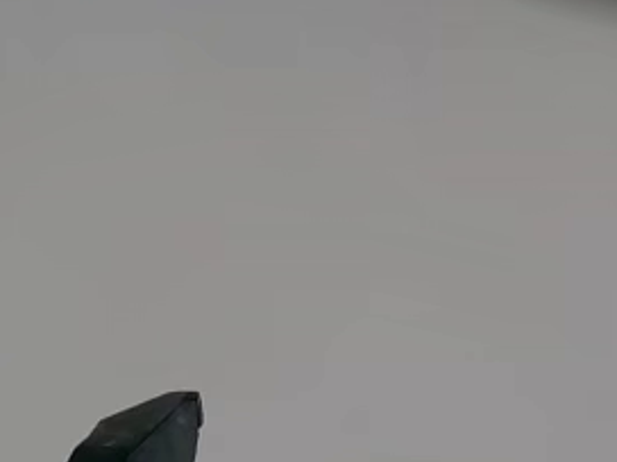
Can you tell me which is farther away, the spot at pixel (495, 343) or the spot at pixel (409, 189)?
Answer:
That would be the spot at pixel (409, 189).
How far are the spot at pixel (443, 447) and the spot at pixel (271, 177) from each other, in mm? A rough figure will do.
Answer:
About 123 mm apart.
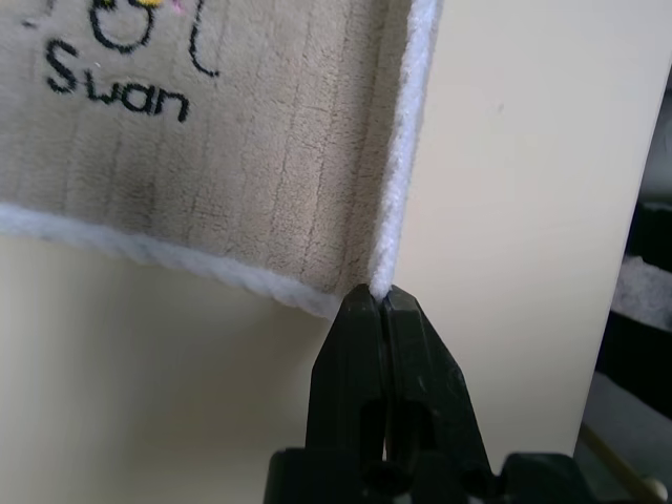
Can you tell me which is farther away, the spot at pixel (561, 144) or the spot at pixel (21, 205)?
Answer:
That would be the spot at pixel (561, 144).
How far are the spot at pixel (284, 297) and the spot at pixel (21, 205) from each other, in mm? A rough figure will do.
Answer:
About 80 mm apart.
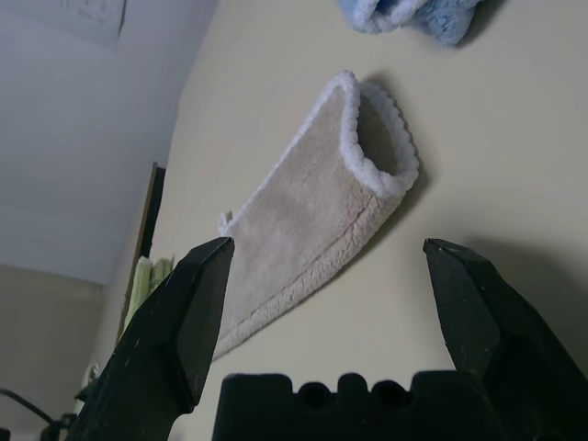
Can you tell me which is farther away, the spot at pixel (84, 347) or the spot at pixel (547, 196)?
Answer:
That would be the spot at pixel (84, 347).
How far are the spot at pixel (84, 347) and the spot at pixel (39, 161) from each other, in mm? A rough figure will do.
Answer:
About 1073 mm apart.
